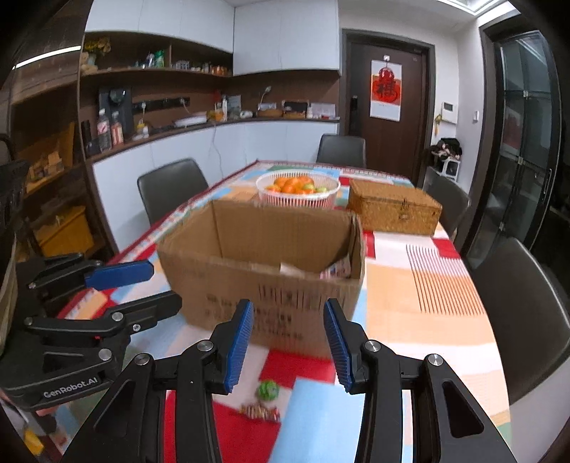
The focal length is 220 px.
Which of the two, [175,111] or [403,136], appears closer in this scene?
[175,111]

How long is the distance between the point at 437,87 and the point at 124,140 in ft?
8.817

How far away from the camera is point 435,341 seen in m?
0.268

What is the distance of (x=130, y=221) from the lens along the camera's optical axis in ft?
3.104

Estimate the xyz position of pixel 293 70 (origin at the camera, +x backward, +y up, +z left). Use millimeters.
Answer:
(-1549, 1607, -42)

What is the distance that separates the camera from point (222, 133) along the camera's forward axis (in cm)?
158.2

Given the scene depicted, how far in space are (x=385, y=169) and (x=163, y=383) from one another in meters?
2.591

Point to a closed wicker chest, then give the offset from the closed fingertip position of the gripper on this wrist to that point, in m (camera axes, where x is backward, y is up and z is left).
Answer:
[394,210], offset (-0.379, 0.125, -0.268)

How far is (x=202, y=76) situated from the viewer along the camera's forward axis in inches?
57.76

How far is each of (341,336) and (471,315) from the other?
396mm

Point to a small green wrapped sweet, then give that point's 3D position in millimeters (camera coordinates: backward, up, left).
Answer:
[268,390], at (-211, -166, 23)

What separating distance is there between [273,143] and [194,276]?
6.482 ft

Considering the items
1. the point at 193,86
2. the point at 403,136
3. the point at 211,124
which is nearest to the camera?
the point at 211,124

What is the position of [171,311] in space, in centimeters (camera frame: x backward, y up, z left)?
(-12.3, -4.3, 7.5)

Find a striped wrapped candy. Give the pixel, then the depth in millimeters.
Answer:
(260, 411), 195 millimeters

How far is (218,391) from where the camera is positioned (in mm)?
66

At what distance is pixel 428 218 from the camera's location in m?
0.506

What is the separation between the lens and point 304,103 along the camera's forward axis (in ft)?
6.038

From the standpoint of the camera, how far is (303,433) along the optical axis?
0.592 ft

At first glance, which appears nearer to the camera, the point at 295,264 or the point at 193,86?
the point at 295,264

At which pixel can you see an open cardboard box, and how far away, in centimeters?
(264, 278), 19.6 centimeters
